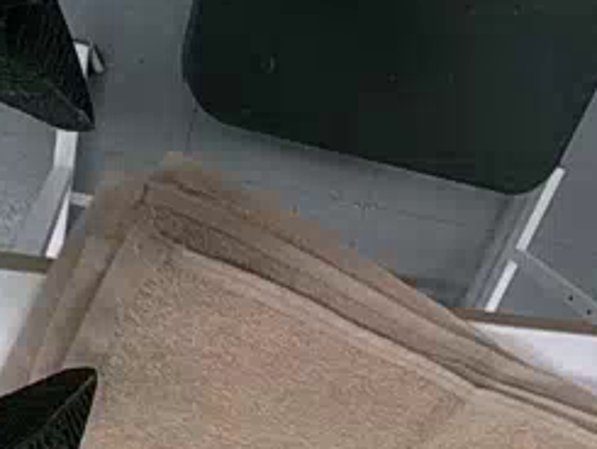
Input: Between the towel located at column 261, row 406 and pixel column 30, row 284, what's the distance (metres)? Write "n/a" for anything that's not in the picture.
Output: 0.119 metres
